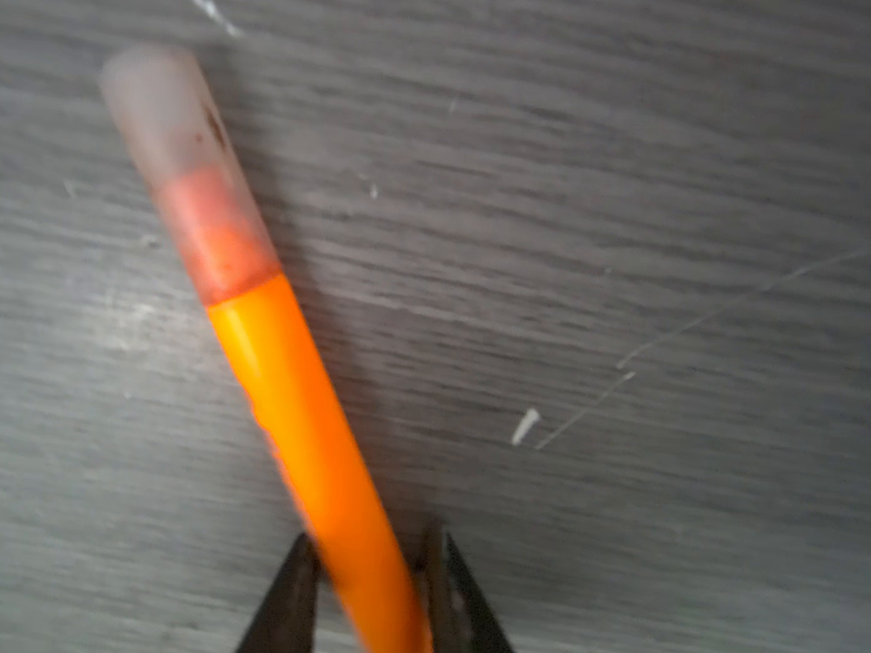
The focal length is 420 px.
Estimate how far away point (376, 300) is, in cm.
8.1
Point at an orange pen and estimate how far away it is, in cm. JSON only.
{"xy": [154, 86], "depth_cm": 6.4}
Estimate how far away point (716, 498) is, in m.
0.090
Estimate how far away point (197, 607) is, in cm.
10.2
